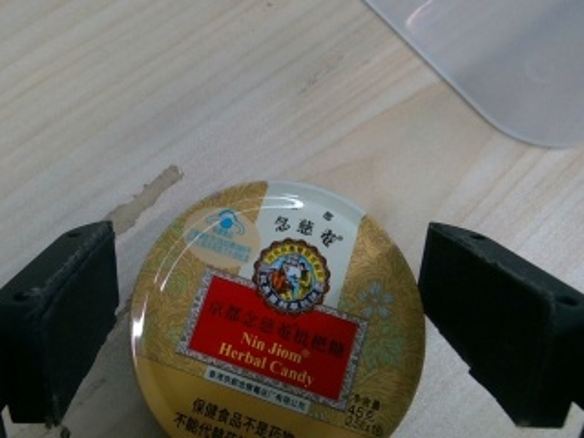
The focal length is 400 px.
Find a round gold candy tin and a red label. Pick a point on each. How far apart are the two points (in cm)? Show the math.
Round gold candy tin: at (278, 316), depth: about 9.2 cm
Red label: at (294, 349), depth: about 9.1 cm
Gap across the image: about 0.8 cm
Depth gap = 9.2 - 9.1 = 0.1 cm
Distance = sqrt(gap across the image^2 + depth gap^2) = sqrt(0.8^2 + 0.1^2) = 0.8 cm
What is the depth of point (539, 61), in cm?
13.5
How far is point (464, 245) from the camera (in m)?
0.079
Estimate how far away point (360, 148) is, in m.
0.127
